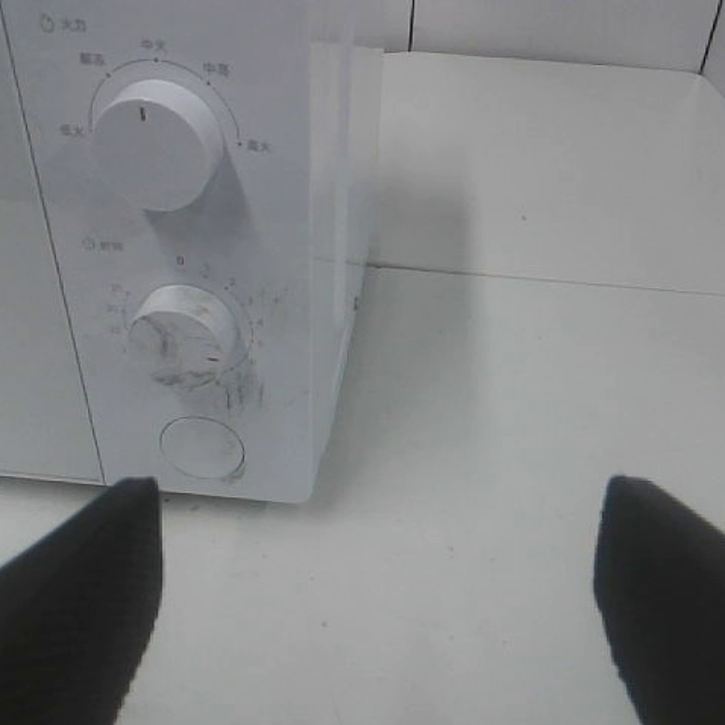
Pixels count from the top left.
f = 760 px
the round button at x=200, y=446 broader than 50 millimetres no
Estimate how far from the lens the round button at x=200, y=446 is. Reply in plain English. In this image, the depth of the round button at x=200, y=446 is roughly 322 millimetres.
